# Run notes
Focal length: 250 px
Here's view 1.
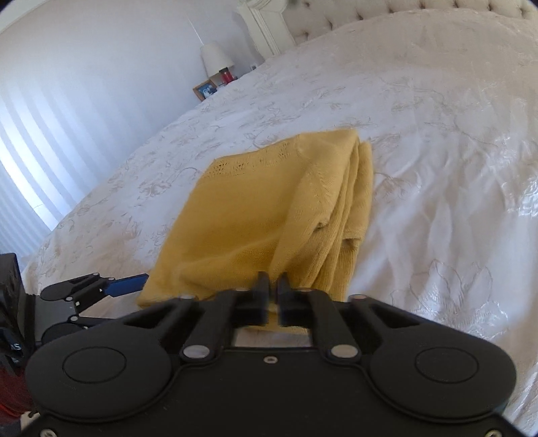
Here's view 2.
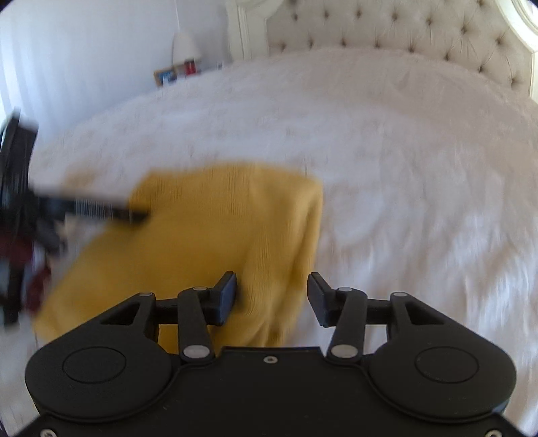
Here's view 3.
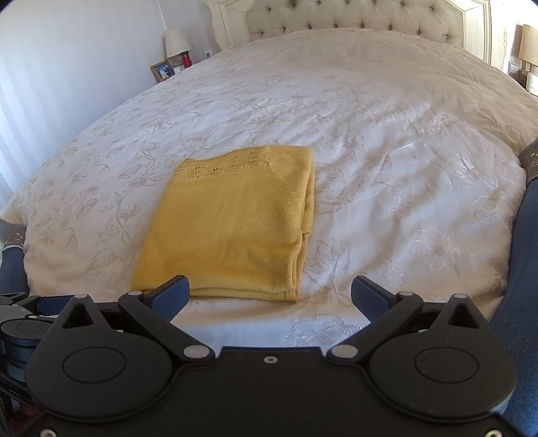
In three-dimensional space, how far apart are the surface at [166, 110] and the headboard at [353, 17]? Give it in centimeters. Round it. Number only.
113
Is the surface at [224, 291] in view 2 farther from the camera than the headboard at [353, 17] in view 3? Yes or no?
No
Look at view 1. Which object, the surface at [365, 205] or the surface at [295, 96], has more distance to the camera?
surface at [295, 96]
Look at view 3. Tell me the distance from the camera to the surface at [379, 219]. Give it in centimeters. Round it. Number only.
27
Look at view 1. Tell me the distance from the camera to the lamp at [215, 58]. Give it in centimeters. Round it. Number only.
141
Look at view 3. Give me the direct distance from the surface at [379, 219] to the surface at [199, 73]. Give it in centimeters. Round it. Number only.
116
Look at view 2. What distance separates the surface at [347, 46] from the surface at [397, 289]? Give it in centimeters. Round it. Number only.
115
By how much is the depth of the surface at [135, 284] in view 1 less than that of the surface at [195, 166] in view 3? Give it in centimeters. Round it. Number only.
14
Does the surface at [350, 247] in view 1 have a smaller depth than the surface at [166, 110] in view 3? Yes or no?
Yes
